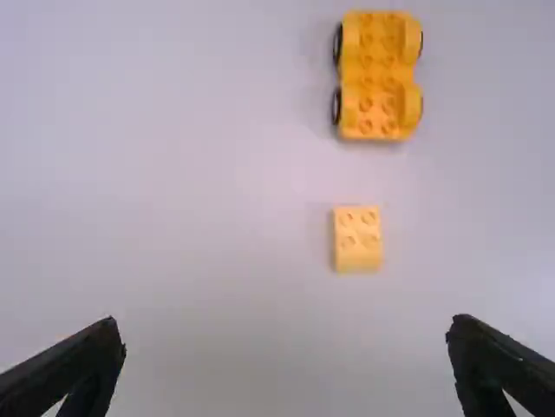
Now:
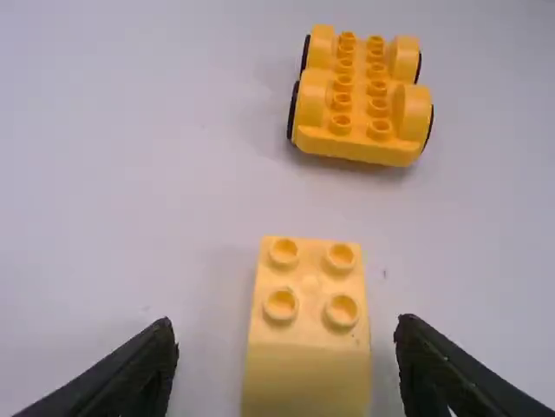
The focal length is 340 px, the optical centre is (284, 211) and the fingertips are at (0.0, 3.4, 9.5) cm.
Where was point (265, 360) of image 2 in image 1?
[345, 259]
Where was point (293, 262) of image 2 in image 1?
[350, 222]
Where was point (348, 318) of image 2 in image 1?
[375, 245]
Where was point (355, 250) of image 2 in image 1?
[375, 212]
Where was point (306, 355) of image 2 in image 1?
[360, 258]
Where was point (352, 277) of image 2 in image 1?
[374, 225]
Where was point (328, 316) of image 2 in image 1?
[366, 243]
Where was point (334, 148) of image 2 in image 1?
[363, 138]
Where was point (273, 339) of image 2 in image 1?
[346, 253]
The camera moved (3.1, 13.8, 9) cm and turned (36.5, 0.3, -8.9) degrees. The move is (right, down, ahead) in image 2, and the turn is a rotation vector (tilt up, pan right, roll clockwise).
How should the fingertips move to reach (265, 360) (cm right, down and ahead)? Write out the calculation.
In image 1: (345, 259)
Lens distortion: small
With the camera's turn undone = (345, 259) rotated by (-36.5, -0.3, 8.9) degrees = (334, 559)
Disparity in y = 559 − 360 = 199 px
Pixels from centre = 559 − 211 = 348 px
Depth = (focal length × move down − pixels from centre × move ahead) ÷ disparity = (340 × 13.8 − 348 × 9) ÷ 199 = (4692 − 3132) ÷ 199 = 1560 ÷ 199 = 7.8 cm
Right of the camera = (x − centre x) × depth ÷ focal length = (265 − 284) × 7.8 ÷ 340 = -0.4 cm
Down from the camera = (y − centre y) × depth ÷ focal length = (360 − 211) × 7.8 ÷ 340 = 3.4 cm
From the fingertips = (right, down, depth) − fingertips = (-0.4, 3.4, 7.8) − (0.0, 3.4, 9.5) = (-0.4, 0.0, -1.7) cm
Between the fingers? yes
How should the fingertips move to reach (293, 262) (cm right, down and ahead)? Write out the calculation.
In image 1: (350, 222)
Lens distortion: small
With the camera's turn undone = (350, 222) rotated by (-36.5, -0.3, 8.9) degrees = (343, 494)
Disparity in y = 494 − 262 = 232 px
Pixels from centre = 494 − 211 = 283 px
Depth = (focal length × move down − pixels from centre × move ahead) ÷ disparity = (340 × 13.8 − 283 × 9) ÷ 232 = (4692 − 2547) ÷ 232 = 2145 ÷ 232 = 9.2 cm
Right of the camera = (x − centre x) × depth ÷ focal length = (293 − 284) × 9.2 ÷ 340 = 0.2 cm
Down from the camera = (y − centre y) × depth ÷ focal length = (262 − 211) × 9.2 ÷ 340 = 1.4 cm
From the fingertips = (right, down, depth) − fingertips = (0.2, 1.4, 9.2) − (0.0, 3.4, 9.5) = (0.2, -2.0, -0.3) cm
Between the fingers? no
